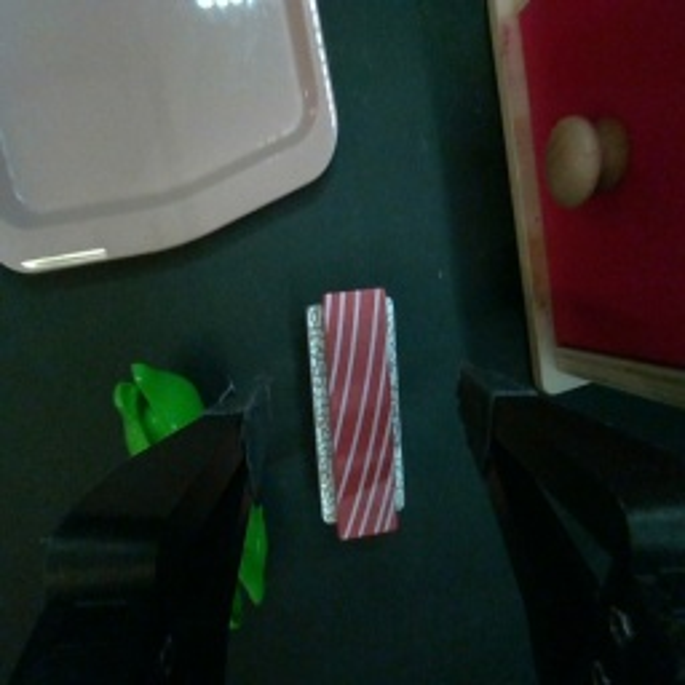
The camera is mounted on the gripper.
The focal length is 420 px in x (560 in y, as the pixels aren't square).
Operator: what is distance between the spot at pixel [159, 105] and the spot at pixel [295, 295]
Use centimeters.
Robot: 8.4 centimeters
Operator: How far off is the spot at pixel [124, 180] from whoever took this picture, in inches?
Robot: 7.0 inches
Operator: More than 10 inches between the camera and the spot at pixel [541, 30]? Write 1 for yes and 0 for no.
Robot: 0
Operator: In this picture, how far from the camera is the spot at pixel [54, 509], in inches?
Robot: 7.1 inches
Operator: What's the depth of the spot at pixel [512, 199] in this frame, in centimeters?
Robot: 20.7 centimeters
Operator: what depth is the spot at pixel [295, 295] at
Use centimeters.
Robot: 19.3 centimeters
